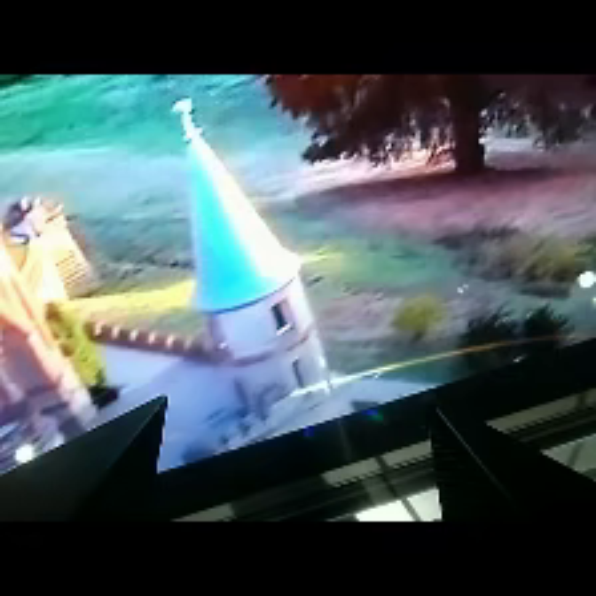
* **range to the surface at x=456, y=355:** 34.1 cm.
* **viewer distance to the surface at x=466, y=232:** 31.3 cm.
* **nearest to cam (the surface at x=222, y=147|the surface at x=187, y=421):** The surface at x=222, y=147.
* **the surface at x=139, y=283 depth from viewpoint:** 30.6 cm.
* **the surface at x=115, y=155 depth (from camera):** 28.0 cm.
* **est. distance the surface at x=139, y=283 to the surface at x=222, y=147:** 7.6 cm.
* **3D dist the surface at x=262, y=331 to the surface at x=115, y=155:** 11.0 cm.
